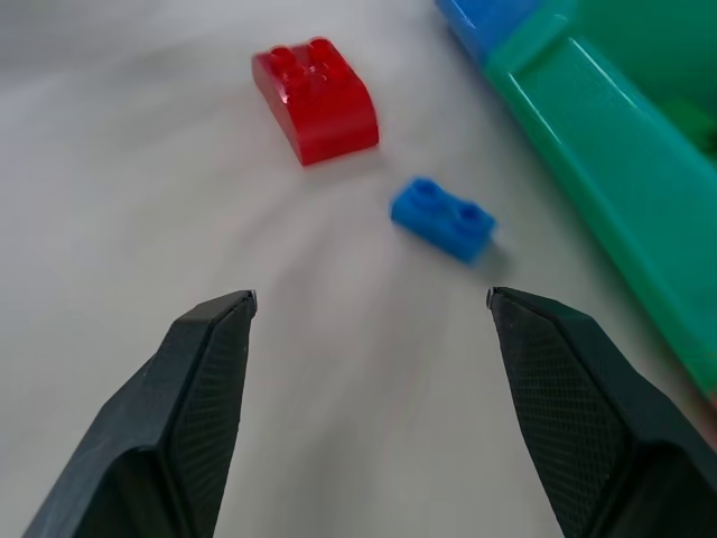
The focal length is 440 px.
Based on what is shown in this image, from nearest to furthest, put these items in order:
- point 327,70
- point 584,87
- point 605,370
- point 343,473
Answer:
1. point 605,370
2. point 343,473
3. point 584,87
4. point 327,70

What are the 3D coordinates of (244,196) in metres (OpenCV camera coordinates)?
(-0.042, -0.028, 0.172)

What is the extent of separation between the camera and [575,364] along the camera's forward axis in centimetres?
6.7

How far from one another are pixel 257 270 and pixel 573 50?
0.409 feet

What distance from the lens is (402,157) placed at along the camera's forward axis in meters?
0.18

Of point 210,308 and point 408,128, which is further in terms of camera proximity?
point 408,128

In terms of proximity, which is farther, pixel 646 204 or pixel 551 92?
pixel 551 92

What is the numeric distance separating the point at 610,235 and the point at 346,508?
0.10m

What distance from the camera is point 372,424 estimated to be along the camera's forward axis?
0.390 ft

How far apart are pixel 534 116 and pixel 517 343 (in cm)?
9.3

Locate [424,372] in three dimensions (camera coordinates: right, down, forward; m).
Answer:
(0.021, 0.030, 0.128)

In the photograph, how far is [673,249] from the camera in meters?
0.11

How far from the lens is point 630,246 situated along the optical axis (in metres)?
0.12

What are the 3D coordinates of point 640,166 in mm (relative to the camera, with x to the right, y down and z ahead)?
(79, -28, 119)

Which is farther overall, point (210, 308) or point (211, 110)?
point (211, 110)

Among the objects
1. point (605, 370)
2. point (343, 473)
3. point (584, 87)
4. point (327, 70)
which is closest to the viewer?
point (605, 370)

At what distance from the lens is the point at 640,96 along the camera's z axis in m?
0.12

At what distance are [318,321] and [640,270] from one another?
91 mm

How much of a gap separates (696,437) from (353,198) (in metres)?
0.13

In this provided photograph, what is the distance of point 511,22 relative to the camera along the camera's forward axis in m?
0.16

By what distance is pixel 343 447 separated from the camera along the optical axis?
115 millimetres

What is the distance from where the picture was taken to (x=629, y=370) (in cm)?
6.5

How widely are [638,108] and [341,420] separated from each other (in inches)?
4.70
